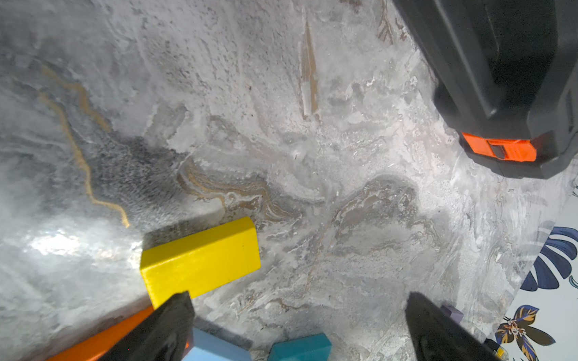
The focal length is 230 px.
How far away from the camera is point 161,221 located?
0.127m

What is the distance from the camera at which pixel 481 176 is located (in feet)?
0.958

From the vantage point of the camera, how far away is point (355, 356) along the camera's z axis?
0.270 meters

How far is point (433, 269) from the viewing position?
0.304 meters

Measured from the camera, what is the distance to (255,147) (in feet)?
0.456

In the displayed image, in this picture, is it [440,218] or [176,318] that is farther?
[440,218]

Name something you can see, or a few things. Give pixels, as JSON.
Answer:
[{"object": "lone purple block", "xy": [452, 312]}]

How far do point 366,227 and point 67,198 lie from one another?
20.3 centimetres

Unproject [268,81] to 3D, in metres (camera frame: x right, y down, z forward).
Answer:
(-0.011, -0.053, 0.132)

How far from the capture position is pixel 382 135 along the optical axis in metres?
0.186

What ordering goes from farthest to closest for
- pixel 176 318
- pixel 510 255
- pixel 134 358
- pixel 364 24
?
pixel 510 255
pixel 364 24
pixel 176 318
pixel 134 358

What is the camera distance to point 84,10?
92mm

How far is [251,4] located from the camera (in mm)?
116

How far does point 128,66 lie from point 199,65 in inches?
1.17

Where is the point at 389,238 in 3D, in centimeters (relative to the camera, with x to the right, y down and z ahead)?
(10.4, 5.6, 23.3)

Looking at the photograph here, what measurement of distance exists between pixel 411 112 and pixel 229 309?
8.13 inches

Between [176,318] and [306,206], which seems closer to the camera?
[176,318]

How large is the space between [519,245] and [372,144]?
0.538 m
